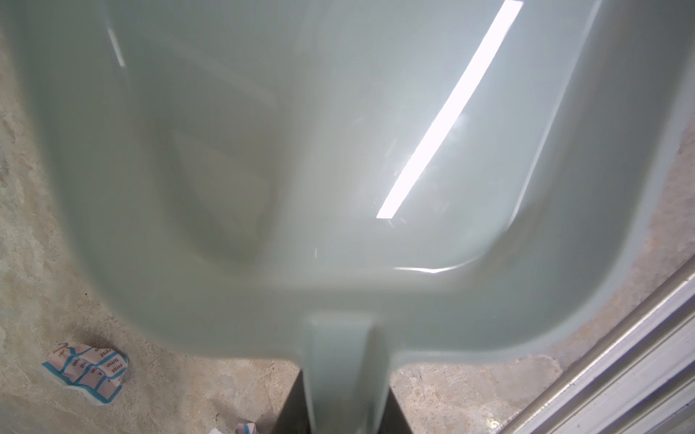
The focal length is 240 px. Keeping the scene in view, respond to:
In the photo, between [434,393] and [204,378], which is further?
[204,378]

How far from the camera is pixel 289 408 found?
6.3 cm

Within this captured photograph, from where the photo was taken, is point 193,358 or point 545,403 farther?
point 193,358

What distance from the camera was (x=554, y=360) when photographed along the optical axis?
0.498 ft

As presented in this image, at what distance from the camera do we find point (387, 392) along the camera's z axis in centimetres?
6.8

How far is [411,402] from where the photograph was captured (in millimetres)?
178

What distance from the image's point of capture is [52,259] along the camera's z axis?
194 millimetres

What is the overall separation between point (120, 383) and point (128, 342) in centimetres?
4.8

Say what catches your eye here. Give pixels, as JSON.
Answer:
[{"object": "pan", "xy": [319, 246]}, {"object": "pale blue dustpan", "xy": [338, 150]}]

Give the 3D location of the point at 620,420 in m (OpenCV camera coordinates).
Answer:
(0.180, 0.111, 0.153)

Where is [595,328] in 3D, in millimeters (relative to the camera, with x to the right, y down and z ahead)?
(152, 54, 142)

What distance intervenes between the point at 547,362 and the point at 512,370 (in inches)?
0.80

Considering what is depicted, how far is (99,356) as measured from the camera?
0.664 ft

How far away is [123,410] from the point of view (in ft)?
0.769

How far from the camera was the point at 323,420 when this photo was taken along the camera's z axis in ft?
0.232

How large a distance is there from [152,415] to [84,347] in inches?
3.36

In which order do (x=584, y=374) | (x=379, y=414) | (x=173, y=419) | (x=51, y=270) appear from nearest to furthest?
1. (x=379, y=414)
2. (x=584, y=374)
3. (x=51, y=270)
4. (x=173, y=419)

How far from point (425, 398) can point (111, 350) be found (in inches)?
10.23
